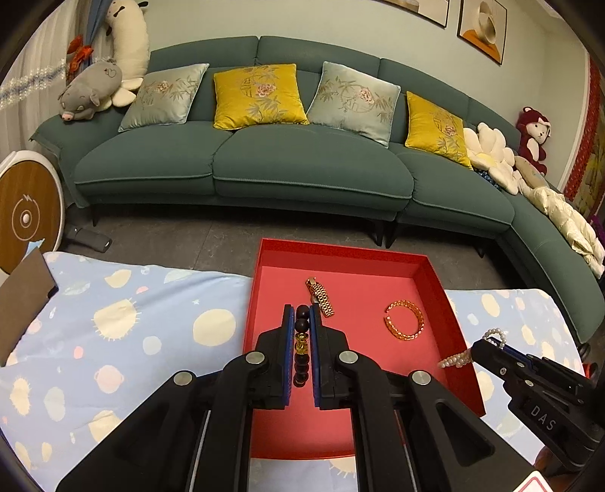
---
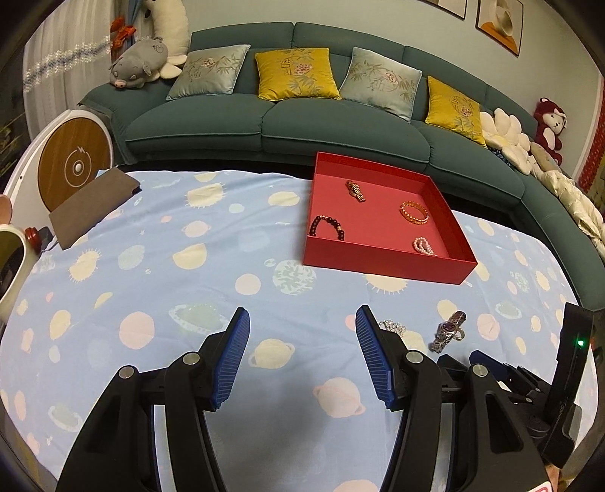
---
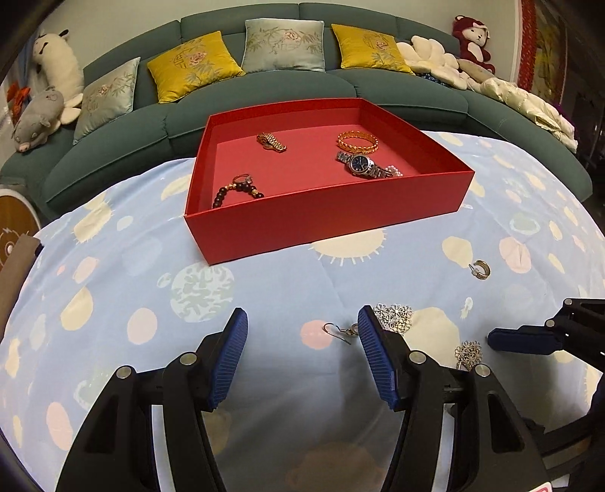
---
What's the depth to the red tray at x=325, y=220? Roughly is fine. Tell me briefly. Close to 17 cm.
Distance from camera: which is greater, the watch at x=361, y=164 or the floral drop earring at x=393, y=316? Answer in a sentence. The watch is further.
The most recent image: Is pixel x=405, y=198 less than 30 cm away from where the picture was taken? yep
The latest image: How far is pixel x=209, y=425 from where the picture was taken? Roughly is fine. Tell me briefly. Close to 10 cm.
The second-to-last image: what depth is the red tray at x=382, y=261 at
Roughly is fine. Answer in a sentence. The red tray at x=382, y=261 sits about 27 cm away.
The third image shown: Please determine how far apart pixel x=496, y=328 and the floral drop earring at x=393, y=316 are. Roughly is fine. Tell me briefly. About 8 cm, straight-line.
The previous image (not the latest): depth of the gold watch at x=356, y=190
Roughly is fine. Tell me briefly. 41 cm.
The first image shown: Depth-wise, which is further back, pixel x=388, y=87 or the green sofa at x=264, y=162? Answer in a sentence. Pixel x=388, y=87 is more distant.
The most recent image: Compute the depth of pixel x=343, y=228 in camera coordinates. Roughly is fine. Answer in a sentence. I'd estimate 18 cm.
